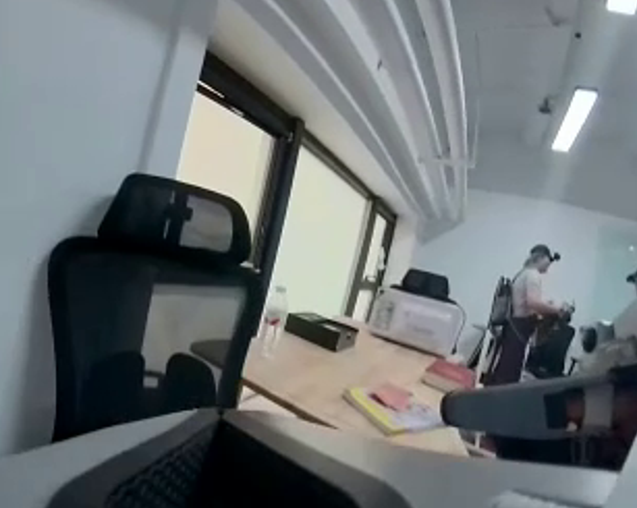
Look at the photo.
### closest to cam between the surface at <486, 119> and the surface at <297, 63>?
The surface at <297, 63>

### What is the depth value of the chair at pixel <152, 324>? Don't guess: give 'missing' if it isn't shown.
0.624 m

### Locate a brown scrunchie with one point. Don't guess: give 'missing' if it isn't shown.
missing

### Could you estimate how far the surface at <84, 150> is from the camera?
0.518 m

